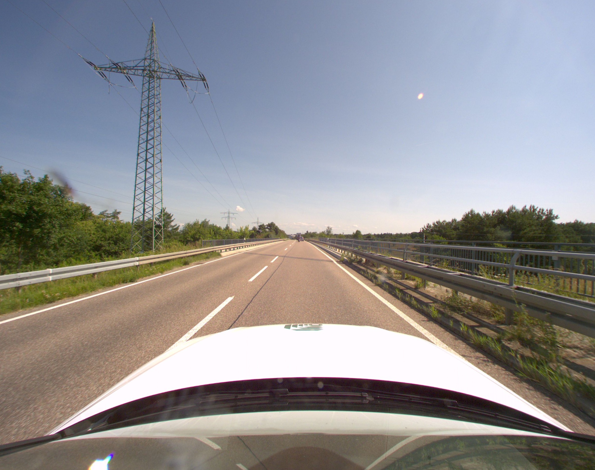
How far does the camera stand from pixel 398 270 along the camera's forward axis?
23.8ft

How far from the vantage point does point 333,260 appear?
14.9 metres

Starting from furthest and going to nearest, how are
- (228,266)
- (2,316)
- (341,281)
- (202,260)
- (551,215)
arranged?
(551,215), (202,260), (228,266), (341,281), (2,316)

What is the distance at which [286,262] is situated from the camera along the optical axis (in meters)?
14.3

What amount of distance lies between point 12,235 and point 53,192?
286 cm

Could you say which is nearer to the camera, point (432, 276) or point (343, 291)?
point (432, 276)

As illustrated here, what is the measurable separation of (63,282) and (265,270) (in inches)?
268

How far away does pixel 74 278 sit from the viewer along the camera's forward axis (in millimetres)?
6884

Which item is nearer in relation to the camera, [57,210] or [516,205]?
[57,210]

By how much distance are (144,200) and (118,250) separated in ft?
33.3

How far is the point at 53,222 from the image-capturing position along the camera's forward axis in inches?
481

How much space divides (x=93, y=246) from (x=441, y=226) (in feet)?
257

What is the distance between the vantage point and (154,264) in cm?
1116

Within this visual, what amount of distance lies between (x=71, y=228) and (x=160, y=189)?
961 inches

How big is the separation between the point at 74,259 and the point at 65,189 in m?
31.2

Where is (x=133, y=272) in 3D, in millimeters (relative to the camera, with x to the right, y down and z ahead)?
(-6486, 1486, 9360)

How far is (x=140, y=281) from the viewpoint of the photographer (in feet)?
29.0

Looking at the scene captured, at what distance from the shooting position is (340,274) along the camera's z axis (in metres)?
9.74

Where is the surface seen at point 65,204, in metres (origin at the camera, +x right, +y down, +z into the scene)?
(-12.87, -1.66, 13.14)

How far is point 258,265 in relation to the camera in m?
12.9

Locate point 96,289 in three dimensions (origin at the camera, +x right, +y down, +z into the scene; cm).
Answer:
(-594, 160, 701)

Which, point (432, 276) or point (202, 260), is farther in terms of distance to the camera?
point (202, 260)

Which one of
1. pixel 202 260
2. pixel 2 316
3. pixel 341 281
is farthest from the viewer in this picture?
pixel 202 260
